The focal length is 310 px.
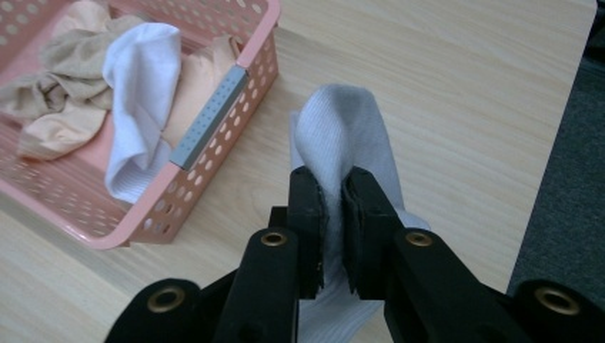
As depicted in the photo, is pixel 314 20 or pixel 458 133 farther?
pixel 314 20

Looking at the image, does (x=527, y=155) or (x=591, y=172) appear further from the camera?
(x=591, y=172)

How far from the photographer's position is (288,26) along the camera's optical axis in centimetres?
32.5

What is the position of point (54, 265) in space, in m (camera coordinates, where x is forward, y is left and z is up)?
(0.260, 0.209, -0.079)

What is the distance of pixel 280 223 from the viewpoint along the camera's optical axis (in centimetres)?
8.8

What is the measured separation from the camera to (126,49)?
0.264m

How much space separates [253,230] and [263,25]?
0.159m

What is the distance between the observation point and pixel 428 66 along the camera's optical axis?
11.83 inches

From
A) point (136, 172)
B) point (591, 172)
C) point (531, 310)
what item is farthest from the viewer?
point (591, 172)

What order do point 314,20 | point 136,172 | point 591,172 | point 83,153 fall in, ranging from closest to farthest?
point 136,172 → point 83,153 → point 314,20 → point 591,172

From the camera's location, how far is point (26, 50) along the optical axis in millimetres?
333

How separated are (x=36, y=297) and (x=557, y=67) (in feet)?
1.654

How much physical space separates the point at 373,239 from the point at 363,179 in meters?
0.025

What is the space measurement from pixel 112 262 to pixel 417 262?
0.273 metres

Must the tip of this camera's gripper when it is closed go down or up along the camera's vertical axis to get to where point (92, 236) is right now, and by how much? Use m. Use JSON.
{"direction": "down", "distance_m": 0.032}

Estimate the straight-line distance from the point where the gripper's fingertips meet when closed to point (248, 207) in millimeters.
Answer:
164

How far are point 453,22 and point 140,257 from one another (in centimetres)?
37.1

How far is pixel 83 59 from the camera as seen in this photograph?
0.952 feet

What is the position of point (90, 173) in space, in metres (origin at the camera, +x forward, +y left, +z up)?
(0.282, 0.193, -0.002)

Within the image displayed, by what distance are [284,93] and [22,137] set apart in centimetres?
25.1

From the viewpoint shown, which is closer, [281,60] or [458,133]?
[458,133]

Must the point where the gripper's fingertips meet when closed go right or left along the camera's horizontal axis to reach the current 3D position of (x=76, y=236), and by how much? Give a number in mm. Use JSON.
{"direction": "left", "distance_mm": 141}

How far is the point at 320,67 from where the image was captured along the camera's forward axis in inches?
12.09

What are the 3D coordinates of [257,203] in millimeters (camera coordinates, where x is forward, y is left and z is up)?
(266, 38, -28)

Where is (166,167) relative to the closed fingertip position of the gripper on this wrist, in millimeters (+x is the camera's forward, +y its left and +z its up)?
(80, 93, 9)

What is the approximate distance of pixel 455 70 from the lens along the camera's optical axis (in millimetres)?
297

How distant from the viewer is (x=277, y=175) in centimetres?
27.4
